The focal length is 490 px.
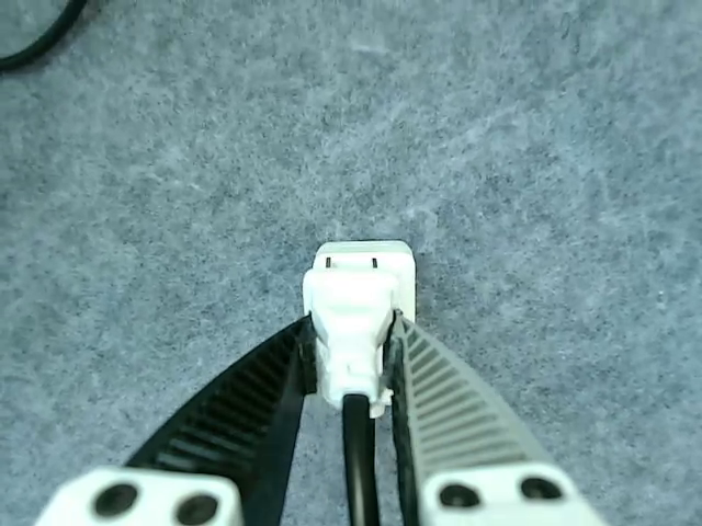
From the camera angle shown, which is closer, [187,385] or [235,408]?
[235,408]

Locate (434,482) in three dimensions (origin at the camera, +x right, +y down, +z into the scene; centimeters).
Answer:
(1.3, 3.3, 7.6)

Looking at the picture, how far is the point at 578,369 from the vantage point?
0.17 meters

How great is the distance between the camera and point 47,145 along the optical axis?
151 mm

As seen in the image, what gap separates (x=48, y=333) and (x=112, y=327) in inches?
0.92

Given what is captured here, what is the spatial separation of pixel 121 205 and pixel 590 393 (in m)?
0.17

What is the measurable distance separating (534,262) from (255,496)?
11.2cm

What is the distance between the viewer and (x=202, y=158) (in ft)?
0.49

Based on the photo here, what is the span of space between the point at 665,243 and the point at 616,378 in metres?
0.05

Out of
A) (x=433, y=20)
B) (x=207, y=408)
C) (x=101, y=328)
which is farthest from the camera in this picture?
(x=101, y=328)

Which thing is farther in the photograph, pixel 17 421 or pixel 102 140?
pixel 17 421

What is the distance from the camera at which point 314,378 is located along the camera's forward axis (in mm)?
127

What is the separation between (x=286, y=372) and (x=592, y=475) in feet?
0.45

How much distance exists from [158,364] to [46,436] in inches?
2.32

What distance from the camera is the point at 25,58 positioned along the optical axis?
0.463ft

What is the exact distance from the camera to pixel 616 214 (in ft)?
0.49

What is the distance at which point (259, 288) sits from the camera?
0.16 meters

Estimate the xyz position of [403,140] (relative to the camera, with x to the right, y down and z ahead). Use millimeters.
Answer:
(15, -36, 145)

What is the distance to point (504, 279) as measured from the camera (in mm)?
157

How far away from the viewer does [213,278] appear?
0.535ft

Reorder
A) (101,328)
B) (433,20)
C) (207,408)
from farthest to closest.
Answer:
1. (101,328)
2. (433,20)
3. (207,408)

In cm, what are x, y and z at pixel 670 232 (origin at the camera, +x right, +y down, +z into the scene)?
(9.7, -0.9, 15.1)

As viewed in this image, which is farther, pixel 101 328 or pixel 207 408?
pixel 101 328
